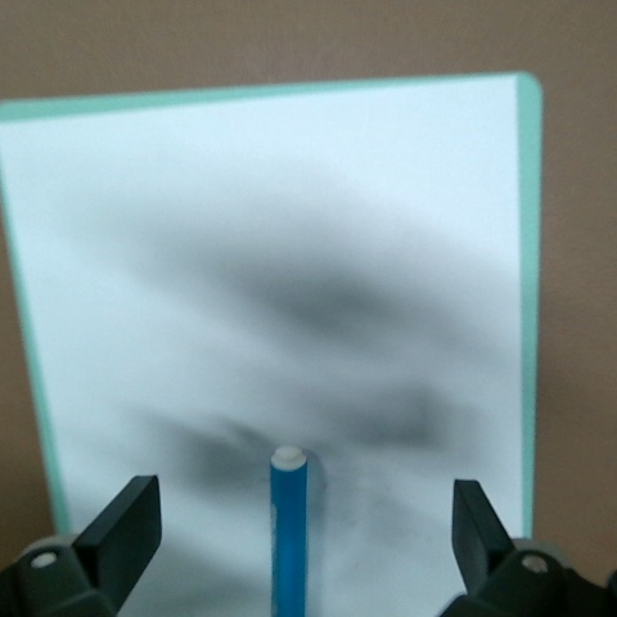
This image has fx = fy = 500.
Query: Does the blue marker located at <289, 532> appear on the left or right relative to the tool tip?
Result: Left
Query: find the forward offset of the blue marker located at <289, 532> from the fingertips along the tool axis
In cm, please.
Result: 4.9 centimetres
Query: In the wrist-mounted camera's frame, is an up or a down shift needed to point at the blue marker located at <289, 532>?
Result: Down
